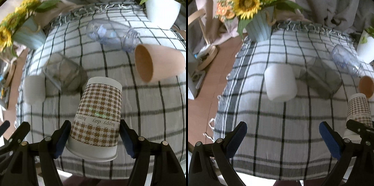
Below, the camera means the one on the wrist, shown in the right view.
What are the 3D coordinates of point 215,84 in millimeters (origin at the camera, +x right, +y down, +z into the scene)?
(-232, -34, 249)

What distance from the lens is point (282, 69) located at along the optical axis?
17.1 centimetres

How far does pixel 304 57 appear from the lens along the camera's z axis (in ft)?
0.890

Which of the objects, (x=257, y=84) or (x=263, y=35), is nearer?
(x=257, y=84)

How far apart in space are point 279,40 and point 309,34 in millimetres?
167

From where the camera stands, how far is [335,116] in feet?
0.593

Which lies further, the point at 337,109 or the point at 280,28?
the point at 280,28

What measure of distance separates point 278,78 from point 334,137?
5.29 inches

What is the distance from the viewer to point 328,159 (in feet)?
0.443

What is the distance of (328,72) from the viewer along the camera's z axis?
177 mm

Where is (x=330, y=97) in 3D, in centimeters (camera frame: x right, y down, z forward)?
(12.8, 1.1, 20.4)

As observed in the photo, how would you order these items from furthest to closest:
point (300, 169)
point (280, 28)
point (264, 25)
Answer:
1. point (280, 28)
2. point (264, 25)
3. point (300, 169)

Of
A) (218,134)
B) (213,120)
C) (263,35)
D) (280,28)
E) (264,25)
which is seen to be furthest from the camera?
(280,28)

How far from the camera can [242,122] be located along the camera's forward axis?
95 mm

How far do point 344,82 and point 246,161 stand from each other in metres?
0.346

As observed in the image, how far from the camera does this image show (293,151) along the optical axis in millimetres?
153

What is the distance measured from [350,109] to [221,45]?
65.4 cm

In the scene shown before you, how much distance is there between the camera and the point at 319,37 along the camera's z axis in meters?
0.345

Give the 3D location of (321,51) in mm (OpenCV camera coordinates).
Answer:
(154, -164, 289)

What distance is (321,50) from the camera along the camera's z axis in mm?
293

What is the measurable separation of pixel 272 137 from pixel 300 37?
39.4cm

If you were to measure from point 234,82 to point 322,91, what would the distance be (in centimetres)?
24.4

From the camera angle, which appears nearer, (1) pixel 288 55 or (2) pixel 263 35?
(1) pixel 288 55
